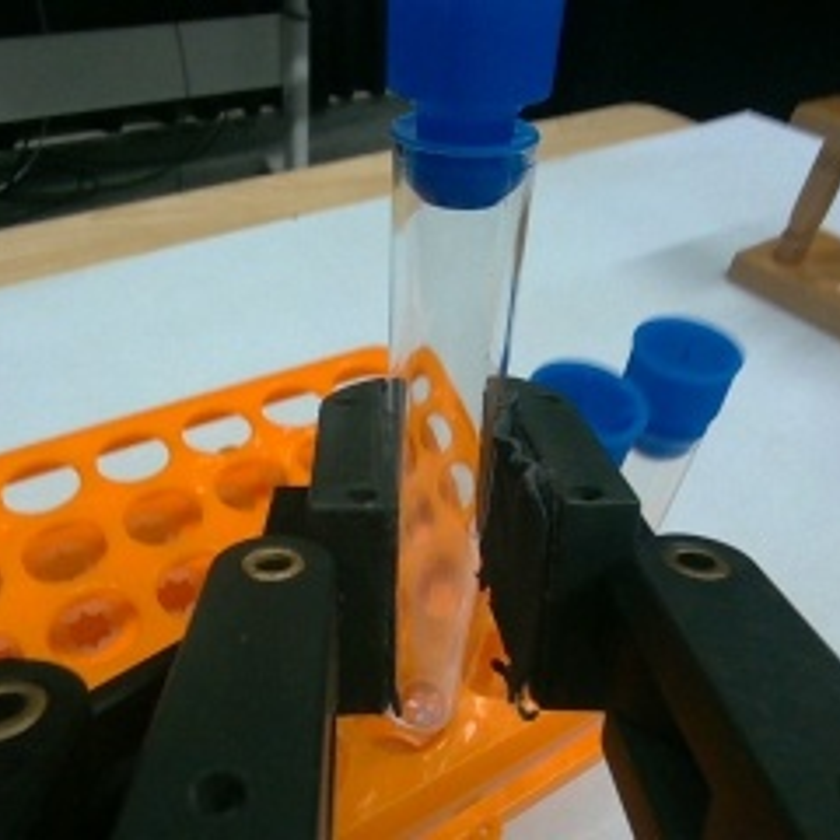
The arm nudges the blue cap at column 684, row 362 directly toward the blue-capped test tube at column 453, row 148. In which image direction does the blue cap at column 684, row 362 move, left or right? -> left
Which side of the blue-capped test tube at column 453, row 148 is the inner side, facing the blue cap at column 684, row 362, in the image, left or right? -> right
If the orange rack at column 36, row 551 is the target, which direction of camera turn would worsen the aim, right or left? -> right
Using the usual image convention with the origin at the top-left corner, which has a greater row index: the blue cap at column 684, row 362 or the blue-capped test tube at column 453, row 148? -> the blue cap
